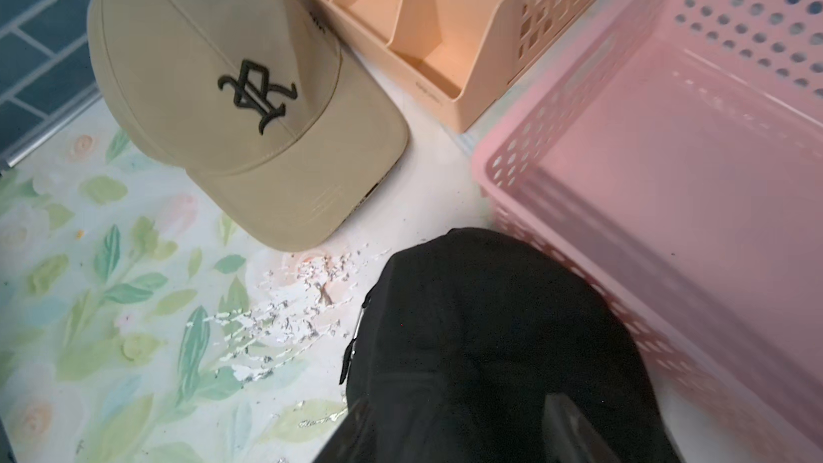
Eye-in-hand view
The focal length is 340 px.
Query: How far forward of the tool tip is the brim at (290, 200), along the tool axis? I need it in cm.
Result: Looks like 19.1 centimeters.
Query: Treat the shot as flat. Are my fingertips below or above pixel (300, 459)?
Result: In the shot, the fingertips are above pixel (300, 459).
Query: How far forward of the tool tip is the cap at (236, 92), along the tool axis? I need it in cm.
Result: Looks like 19.5 centimeters.
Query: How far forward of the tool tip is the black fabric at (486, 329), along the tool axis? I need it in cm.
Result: Looks like 5.5 centimeters.
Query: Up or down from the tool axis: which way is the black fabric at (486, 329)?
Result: Move down.
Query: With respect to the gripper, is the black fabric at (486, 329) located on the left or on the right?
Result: The black fabric at (486, 329)? right.
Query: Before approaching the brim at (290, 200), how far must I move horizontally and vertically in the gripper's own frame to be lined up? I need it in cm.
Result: Go 13.6 centimeters left and 2.4 centimeters down.
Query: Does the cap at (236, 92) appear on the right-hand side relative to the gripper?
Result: No
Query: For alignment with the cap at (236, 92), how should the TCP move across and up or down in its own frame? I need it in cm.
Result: Move the gripper 16.1 centimeters left and 5.5 centimeters up.
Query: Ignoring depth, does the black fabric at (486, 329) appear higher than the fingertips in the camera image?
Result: Yes.
